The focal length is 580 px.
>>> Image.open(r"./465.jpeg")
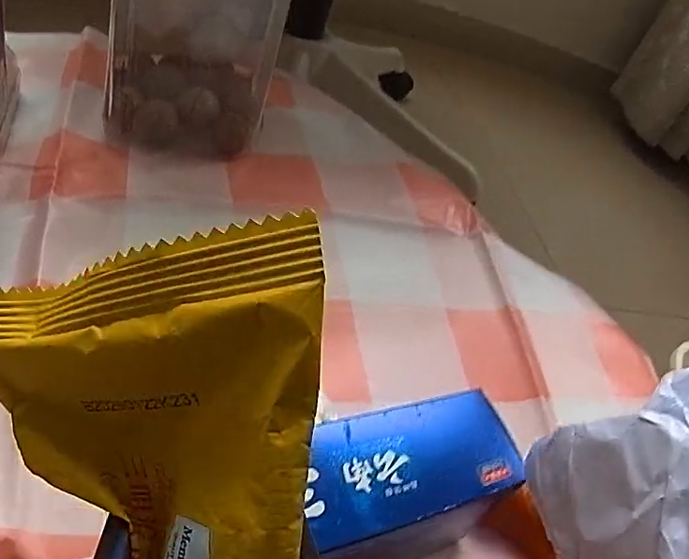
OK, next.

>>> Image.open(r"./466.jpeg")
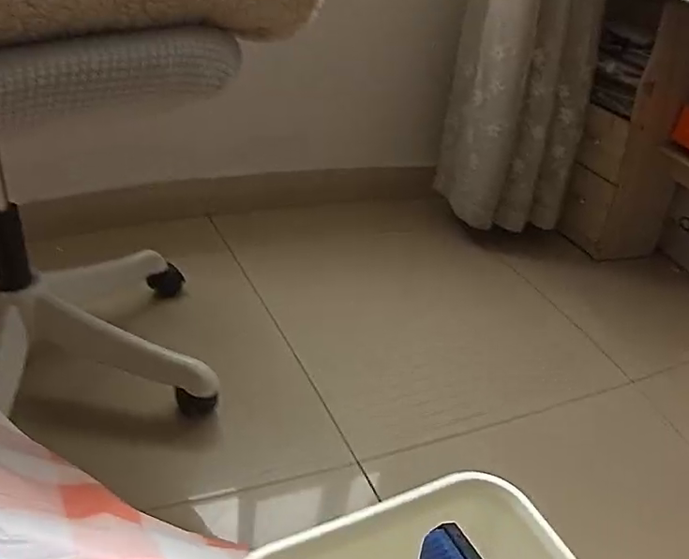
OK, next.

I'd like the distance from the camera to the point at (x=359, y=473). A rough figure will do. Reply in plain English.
I'd say 28 inches.
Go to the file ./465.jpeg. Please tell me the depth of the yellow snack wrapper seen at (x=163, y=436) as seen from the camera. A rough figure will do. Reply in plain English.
4 inches.
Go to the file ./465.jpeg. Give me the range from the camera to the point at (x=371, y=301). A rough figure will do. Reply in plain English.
It's 12 inches away.
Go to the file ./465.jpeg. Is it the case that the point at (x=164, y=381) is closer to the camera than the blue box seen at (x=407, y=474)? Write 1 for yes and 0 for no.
1
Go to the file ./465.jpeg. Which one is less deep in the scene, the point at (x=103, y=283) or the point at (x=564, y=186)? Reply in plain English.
The point at (x=103, y=283) is the nearer one.
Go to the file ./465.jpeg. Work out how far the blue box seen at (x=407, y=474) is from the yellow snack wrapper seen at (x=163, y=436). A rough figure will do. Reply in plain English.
I'd say 4 inches.
